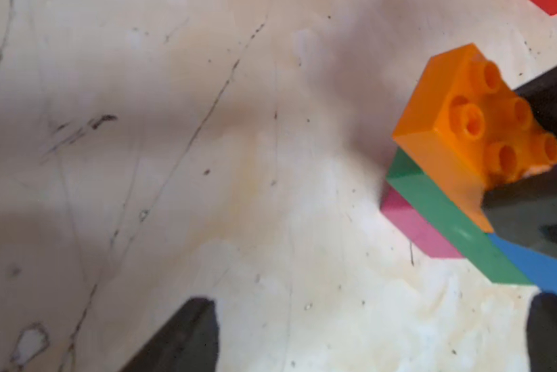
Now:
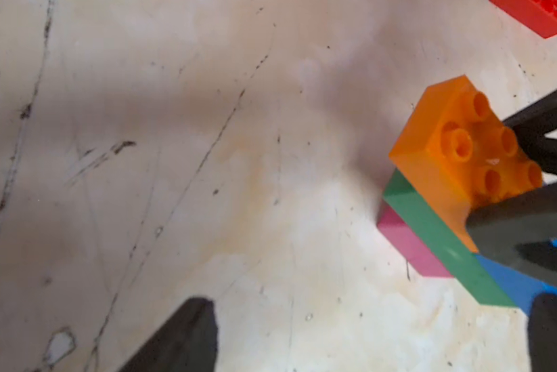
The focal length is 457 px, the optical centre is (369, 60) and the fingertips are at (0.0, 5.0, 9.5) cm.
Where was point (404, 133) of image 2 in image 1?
[408, 109]
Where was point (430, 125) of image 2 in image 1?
[437, 99]
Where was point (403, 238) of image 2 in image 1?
[408, 221]
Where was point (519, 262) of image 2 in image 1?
[542, 244]
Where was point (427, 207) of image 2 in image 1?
[435, 187]
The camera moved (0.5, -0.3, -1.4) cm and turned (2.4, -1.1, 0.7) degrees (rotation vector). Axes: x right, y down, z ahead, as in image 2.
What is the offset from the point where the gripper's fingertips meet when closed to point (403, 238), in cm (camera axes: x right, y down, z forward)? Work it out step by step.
Same point in image 1: (408, 221)
Lens distortion: small
Corrected for the turn = (408, 221) rotated by (-2.4, 1.1, -0.7) degrees = (420, 243)
Parallax in x = 420 - 403 = 17 px
Pixels from centre = 420 - 369 = 51 px
Depth = (focal length * move right - pixels from centre * move ahead) / parallax = (457 * 0.5 - 51 * (-1.4)) / 17 = (228.5 - (-71.4)) / 17 = 299.9 / 17 = 17.6 cm
Right of the camera ~ 1.3 cm
Down from the camera ~ 6.4 cm
From the fingertips = (right, down, depth) - fingertips = (1.3, 6.4, 17.6) - (0.0, 5.0, 9.5) = (1.3, 1.4, 8.1) cm
Is that point where the fingertips would close? no
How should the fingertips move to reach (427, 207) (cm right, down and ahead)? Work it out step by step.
Same point in image 1: (435, 187)
Lens distortion: small
Corrected for the turn = (435, 187) rotated by (-2.4, 1.1, -0.7) degrees = (447, 207)
Parallax in x = 447 - 427 = 20 px
Pixels from centre = 447 - 369 = 78 px
Depth = (focal length * move right - pixels from centre * move ahead) / parallax = (457 * 0.5 - 78 * (-1.4)) / 20 = (228.5 - (-109.2)) / 20 = 337.7 / 20 = 16.9 cm
Right of the camera ~ 2.1 cm
Down from the camera ~ 5.1 cm
From the fingertips = (right, down, depth) - fingertips = (2.1, 5.1, 16.9) - (0.0, 5.0, 9.5) = (2.1, 0.1, 7.4) cm
Is that point where the fingertips would close? no
